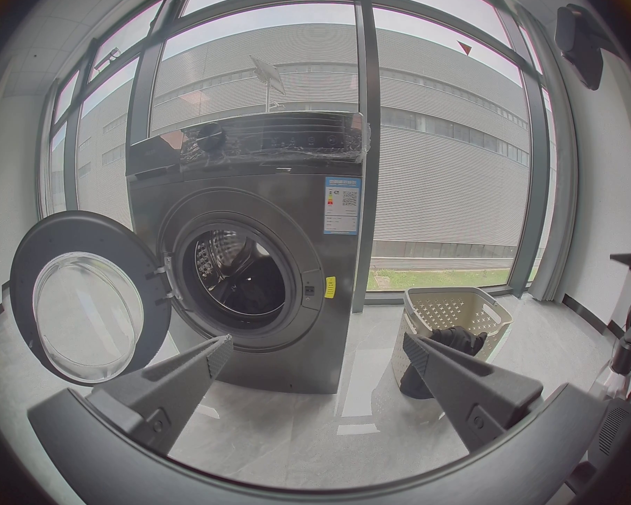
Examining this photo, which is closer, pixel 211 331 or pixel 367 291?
pixel 211 331

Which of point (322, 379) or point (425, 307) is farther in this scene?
point (425, 307)

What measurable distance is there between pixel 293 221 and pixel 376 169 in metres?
0.628

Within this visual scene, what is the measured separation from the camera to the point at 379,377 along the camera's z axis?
0.630 metres

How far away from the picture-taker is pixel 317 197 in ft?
1.089

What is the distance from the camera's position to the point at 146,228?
1.202 feet

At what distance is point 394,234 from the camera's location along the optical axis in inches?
38.98

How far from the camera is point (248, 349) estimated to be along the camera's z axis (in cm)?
48.4

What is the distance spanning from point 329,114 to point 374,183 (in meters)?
0.575

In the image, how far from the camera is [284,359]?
487mm

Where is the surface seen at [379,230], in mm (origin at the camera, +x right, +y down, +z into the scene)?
(358, -125, 984)

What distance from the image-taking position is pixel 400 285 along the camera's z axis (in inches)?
43.78

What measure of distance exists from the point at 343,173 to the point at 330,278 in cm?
21.6

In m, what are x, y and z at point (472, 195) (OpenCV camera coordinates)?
(0.995, -0.352, 0.891)

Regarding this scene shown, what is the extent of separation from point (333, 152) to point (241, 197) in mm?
198

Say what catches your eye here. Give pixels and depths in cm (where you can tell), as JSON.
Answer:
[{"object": "dark garment", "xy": [457, 339], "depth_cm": 37.7}, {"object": "grey washing machine", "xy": [259, 196], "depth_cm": 33.5}, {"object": "cream laundry basket", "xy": [460, 307], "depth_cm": 63.6}, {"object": "drum", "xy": [241, 278]}]

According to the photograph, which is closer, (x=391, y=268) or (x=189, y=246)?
(x=189, y=246)

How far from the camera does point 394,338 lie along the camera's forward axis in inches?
32.85
